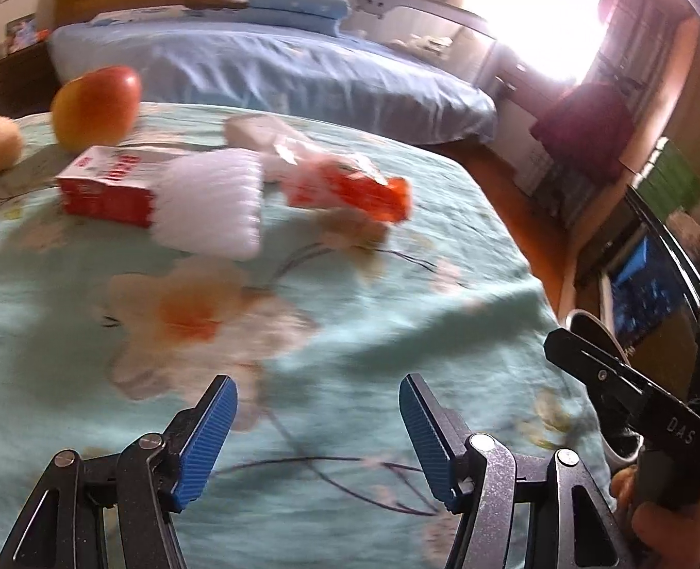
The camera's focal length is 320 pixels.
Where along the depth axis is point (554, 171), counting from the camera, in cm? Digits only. 189.2
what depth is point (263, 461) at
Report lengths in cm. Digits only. 11.1
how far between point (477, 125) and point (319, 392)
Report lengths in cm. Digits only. 156.1
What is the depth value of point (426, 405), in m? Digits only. 0.094
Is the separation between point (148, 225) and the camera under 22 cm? Yes.
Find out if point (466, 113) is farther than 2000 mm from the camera No.
